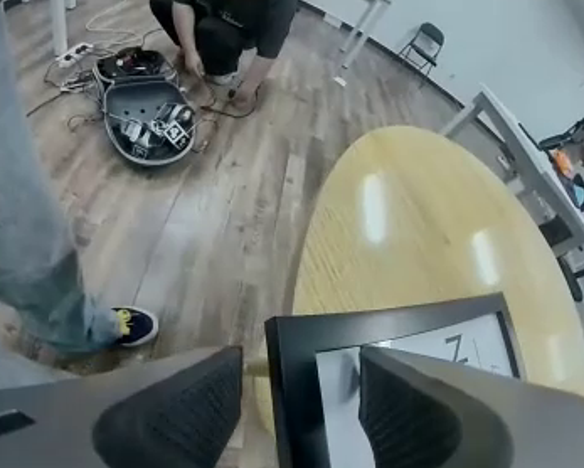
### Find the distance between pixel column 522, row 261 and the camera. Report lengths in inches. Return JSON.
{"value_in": 10.9}

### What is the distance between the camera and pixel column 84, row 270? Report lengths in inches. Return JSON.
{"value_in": 26.3}

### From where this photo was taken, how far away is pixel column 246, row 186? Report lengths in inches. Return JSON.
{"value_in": 42.6}

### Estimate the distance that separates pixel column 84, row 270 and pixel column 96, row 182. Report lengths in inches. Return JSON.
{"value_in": 13.3}

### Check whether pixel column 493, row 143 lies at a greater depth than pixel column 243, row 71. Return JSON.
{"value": true}

